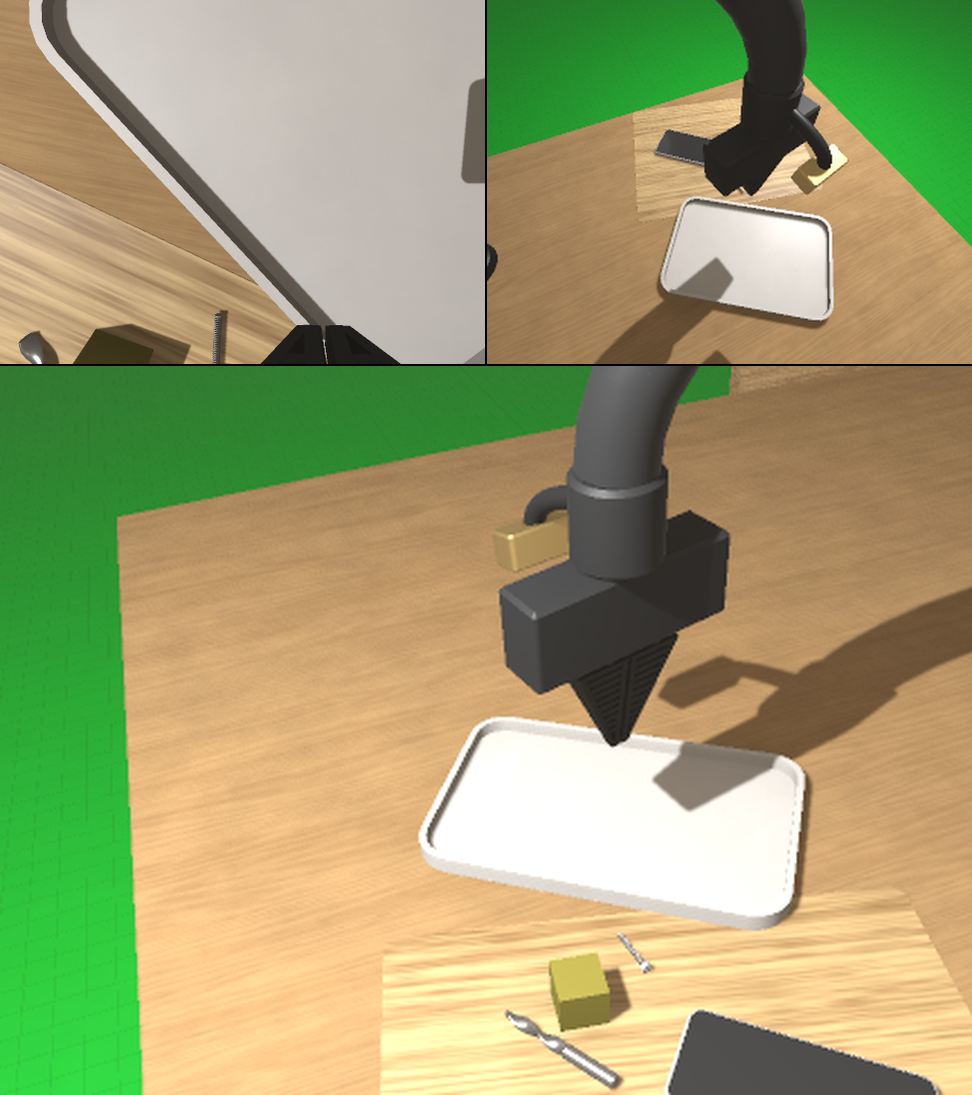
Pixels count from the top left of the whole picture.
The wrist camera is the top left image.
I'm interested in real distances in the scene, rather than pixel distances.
the spot at pixel [124, 46] distance from the spot at pixel [293, 73] = 3.0 inches
the tray at [347, 124] distance from lens = 8.8 inches
depth at the spot at pixel [97, 123] = 9.1 inches
measured depth of the spot at pixel [47, 143] = 9.3 inches
the spot at pixel [136, 79] depth (from camera) = 8.8 inches
